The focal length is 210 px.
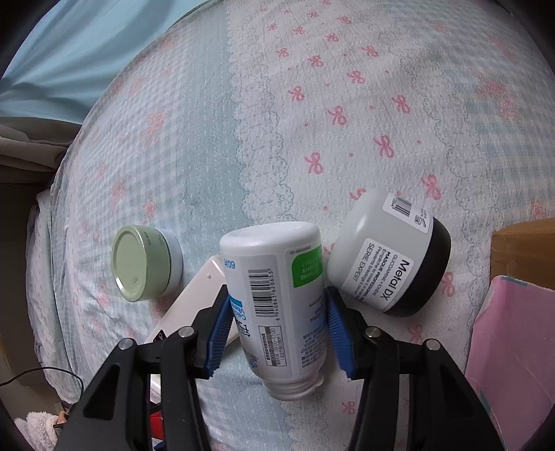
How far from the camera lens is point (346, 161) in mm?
124

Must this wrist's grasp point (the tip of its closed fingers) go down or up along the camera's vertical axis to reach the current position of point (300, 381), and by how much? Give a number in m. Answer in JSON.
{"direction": "down", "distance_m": 0.037}

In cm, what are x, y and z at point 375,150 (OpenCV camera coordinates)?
(6.1, -5.5, 11.7)

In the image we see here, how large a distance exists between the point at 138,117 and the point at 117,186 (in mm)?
103

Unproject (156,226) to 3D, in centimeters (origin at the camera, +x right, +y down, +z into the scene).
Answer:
(-12.1, -1.1, 18.9)

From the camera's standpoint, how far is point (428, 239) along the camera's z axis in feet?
0.226

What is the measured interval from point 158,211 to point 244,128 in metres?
0.118

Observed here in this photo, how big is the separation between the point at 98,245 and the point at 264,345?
1.062ft

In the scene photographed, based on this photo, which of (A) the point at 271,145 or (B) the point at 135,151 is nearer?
(A) the point at 271,145

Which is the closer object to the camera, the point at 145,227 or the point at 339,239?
the point at 339,239

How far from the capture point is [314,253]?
87 millimetres

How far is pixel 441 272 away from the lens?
0.066m

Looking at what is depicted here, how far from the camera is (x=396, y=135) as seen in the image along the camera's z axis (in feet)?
0.363

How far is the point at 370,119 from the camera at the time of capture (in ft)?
0.383

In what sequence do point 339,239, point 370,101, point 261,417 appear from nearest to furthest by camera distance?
point 339,239 → point 370,101 → point 261,417

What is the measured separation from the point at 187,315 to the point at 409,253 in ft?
0.520

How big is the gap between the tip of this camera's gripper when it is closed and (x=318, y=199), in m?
0.065

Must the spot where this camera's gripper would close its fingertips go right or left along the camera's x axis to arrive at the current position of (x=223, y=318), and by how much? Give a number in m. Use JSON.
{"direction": "left", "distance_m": 0.026}

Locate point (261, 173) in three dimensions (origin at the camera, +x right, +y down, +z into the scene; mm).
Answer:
(-12, -46, 147)

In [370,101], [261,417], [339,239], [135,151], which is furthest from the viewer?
[135,151]

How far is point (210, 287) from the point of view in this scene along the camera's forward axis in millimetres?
144

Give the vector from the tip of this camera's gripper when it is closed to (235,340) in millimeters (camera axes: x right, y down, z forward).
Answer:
(-36, 47, 26)

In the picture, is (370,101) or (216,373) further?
(216,373)

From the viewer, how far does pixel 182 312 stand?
0.155 meters

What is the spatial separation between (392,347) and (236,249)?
72 millimetres

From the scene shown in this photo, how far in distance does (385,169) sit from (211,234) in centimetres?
13.5

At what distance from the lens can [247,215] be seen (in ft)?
0.496
